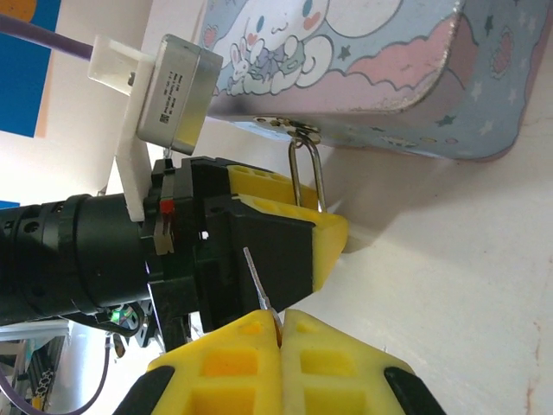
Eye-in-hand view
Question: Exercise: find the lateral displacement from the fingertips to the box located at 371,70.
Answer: Something like 30 mm right.

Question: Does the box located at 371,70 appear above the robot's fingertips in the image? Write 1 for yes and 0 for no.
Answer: 1.

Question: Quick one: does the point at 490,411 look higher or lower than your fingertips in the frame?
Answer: The point at 490,411 is lower in the frame.

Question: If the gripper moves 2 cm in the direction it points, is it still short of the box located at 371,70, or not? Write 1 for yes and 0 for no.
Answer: 1

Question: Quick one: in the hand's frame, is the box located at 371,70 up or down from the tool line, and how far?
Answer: Move the gripper 63 mm up.

